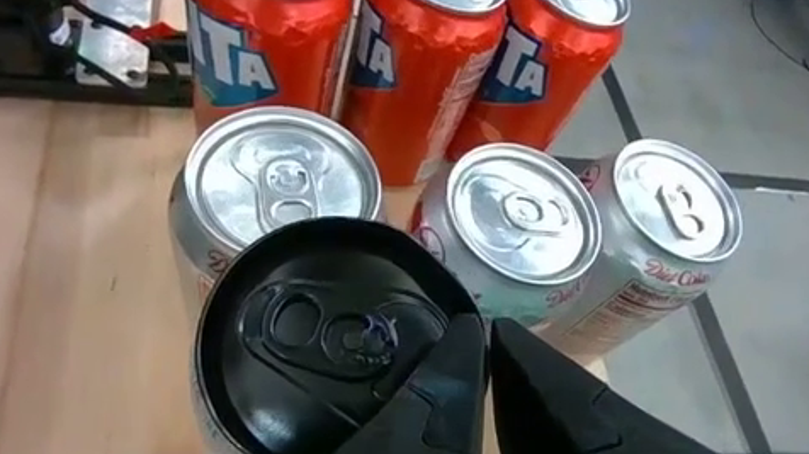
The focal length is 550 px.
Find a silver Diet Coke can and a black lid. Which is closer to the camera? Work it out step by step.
Silver Diet Coke can: pixel (505, 215), depth ≈ 17.4 cm
Black lid: pixel (332, 306), depth ≈ 10.7 cm
Depths: 10.7 < 17.4
Closer to the camera: black lid
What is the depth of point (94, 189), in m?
0.42
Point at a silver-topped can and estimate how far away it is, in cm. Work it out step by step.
Position in the image: (279, 170)
Endpoints: (172, 237), (355, 139)
Size in the image = sqrt((355 - 172)^2 + (237 - 139)^2) = 208 px
Actual size ≈ 6.0 cm
Distance from the camera = focal length * actual size / size in the image = 550 * 6.0 / 208 = 15.9 cm
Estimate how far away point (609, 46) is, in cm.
25.9
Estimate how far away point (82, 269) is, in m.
0.39
